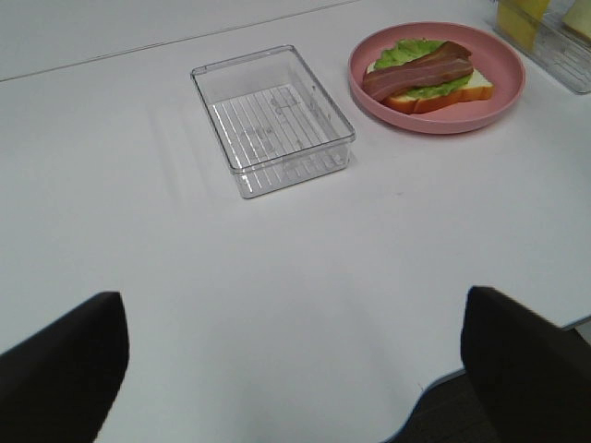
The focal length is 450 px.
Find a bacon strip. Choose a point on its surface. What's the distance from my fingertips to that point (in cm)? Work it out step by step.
Where the fingertips would meet: pixel (293, 320), depth ≈ 12.1 cm
Bacon strip: pixel (448, 64), depth ≈ 55.4 cm
Forward = object depth - fingertip depth = 55.4 - 12.1 = 43.3 cm
Right of the fingertips ≈ 18.7 cm
Down from the fingertips ≈ -19.7 cm
Straight-line distance = sqrt(forward^2 + right^2 + down^2) = sqrt(43.3^2 + 18.7^2 + (-19.7)^2) = 51.1 cm
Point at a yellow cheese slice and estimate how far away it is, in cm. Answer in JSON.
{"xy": [515, 23], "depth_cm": 61.7}
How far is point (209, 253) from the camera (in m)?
0.433
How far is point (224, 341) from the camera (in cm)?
37.5
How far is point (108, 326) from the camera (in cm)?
10.8
